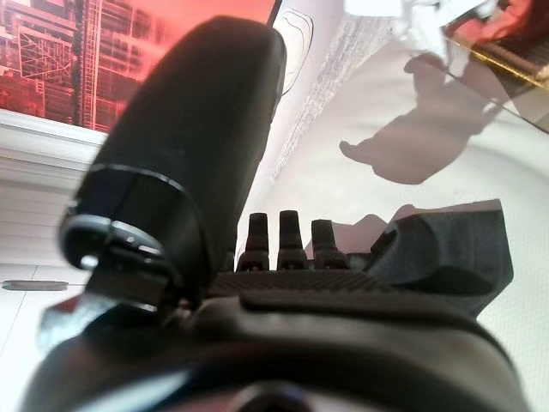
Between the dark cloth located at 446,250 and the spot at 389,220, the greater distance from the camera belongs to the spot at 389,220.
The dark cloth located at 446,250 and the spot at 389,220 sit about 7.6 centimeters from each other.
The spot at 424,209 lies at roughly 28.7 centimeters from the camera.
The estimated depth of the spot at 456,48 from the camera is 44.3 centimeters.
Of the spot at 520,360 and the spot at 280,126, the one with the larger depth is the spot at 280,126.
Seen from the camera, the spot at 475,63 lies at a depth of 40.6 centimeters.
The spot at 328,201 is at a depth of 40.4 centimeters.
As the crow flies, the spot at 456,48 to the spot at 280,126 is 139.5 centimeters.
